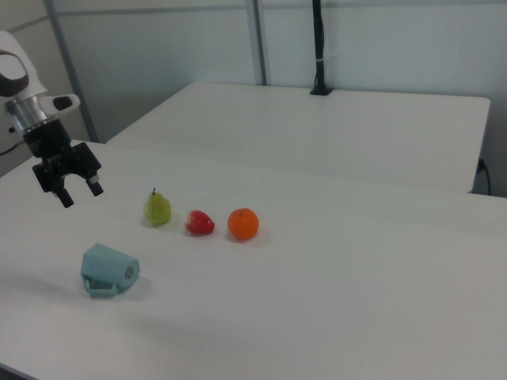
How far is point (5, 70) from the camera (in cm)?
81.2
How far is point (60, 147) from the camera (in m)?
0.930
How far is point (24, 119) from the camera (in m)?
0.892
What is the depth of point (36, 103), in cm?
89.6
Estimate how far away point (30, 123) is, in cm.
89.4
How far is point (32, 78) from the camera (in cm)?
90.5
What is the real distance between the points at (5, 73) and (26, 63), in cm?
9.9
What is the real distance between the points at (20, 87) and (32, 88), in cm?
4.4
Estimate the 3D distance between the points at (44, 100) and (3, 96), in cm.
9.1
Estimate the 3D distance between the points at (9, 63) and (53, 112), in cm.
11.8
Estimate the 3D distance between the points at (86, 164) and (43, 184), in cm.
13.7
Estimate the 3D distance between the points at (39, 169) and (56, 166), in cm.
5.2
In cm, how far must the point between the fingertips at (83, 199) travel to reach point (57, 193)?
5.8
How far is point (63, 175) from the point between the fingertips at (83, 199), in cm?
6.3
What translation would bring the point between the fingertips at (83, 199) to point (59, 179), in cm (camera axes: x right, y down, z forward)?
-5.0, -4.2, 0.0
